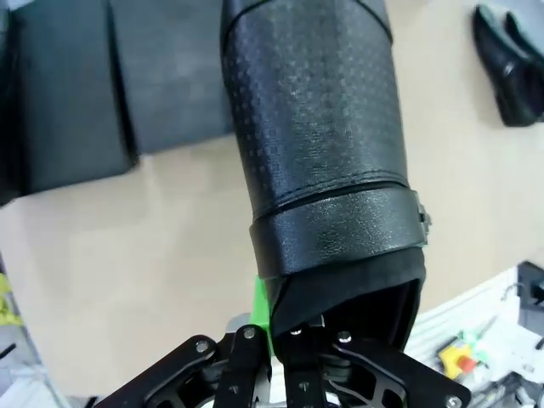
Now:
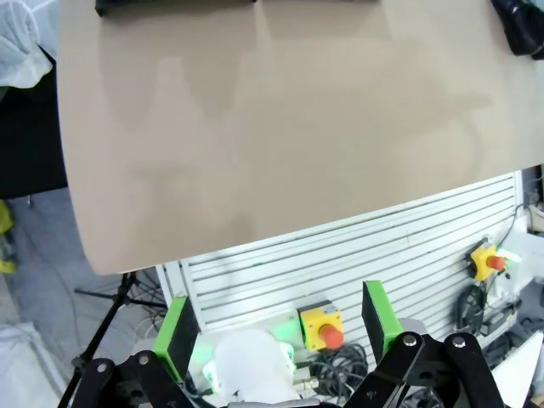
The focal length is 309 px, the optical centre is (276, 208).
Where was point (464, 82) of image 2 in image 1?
[424, 194]
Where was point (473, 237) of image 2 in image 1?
[447, 334]
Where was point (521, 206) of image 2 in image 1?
[514, 286]
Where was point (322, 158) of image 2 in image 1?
[225, 321]
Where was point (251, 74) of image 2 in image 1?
[145, 244]
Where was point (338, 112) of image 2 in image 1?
[241, 274]
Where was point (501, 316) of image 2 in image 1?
[483, 397]
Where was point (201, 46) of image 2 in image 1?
[96, 216]
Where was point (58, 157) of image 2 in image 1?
hidden
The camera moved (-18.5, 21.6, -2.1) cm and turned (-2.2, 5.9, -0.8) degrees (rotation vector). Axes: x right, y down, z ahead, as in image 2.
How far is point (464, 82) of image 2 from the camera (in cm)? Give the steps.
Same point in image 1: (424, 194)
Lens distortion: too large to triangulate
Estimated depth ~ 50.2 cm
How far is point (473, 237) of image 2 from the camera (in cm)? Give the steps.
Same point in image 1: (447, 334)
Lens distortion: too large to triangulate
Estimated depth ~ 72.4 cm
